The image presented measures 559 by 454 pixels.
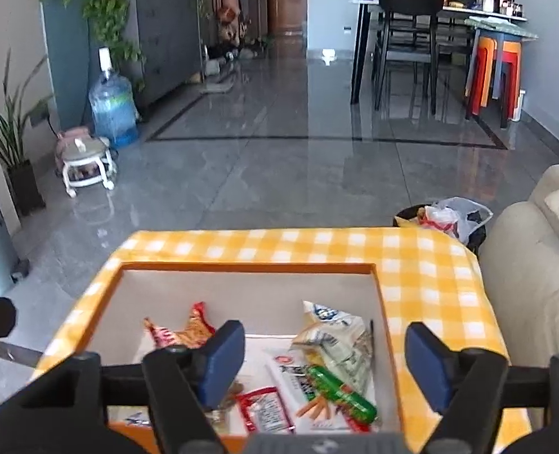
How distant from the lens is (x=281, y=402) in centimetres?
39.2

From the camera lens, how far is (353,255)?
0.63 meters

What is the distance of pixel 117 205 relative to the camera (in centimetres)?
169.2

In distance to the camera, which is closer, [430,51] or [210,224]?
[210,224]

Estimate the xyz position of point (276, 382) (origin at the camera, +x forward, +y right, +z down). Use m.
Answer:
(0.398, -0.005, 0.154)

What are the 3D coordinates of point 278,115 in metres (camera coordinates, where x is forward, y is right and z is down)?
(2.600, -0.012, -0.704)

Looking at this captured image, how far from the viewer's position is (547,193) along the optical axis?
0.73 meters

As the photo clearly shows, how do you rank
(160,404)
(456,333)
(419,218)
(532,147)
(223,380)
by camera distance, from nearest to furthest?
(160,404) < (223,380) < (456,333) < (419,218) < (532,147)

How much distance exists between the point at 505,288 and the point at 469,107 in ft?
6.86

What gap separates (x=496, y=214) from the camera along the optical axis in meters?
1.49

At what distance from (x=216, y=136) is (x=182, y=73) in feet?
3.75

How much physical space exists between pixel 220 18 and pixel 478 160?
12.254 ft

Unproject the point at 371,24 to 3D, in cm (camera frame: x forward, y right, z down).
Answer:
(289.1, 66.7, -154.4)

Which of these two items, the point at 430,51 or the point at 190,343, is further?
the point at 430,51

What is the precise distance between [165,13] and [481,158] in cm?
229.4

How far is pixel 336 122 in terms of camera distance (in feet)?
7.96

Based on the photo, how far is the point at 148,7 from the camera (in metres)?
2.40

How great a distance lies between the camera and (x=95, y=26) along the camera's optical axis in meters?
2.22

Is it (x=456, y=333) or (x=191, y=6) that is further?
(x=191, y=6)

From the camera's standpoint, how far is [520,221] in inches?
29.45

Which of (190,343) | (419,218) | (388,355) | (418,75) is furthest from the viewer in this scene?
(418,75)

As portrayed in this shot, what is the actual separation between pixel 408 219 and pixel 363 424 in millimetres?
795

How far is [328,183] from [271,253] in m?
1.16
